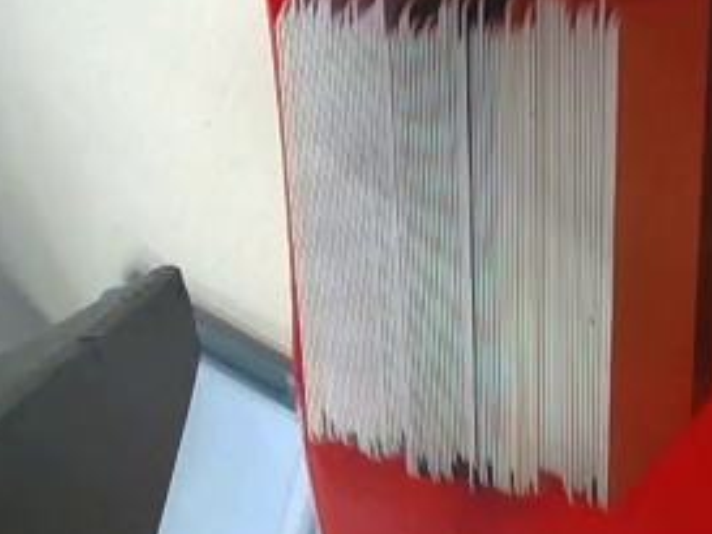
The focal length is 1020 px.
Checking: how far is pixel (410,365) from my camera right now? Around 6.3 in.
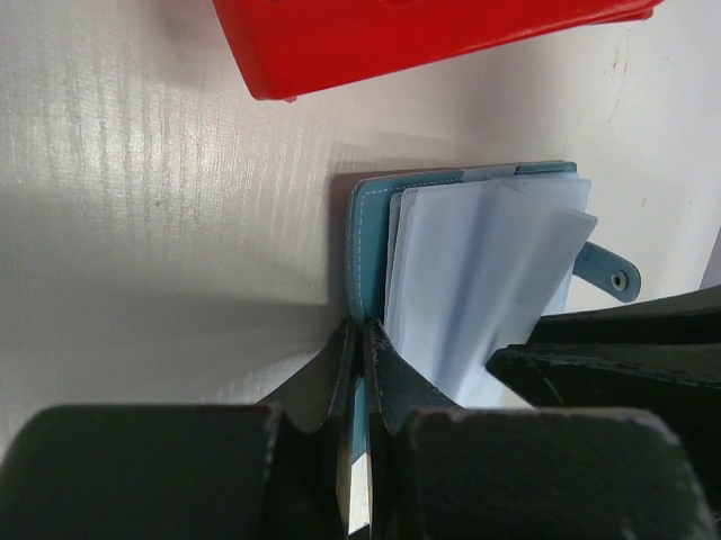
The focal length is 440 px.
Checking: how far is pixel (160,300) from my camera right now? Around 3.9 in.
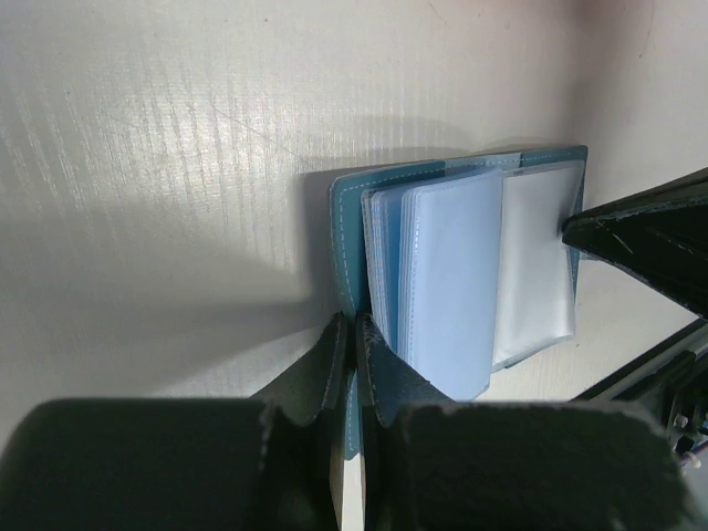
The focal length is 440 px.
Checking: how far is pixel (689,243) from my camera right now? Around 6.9 in.
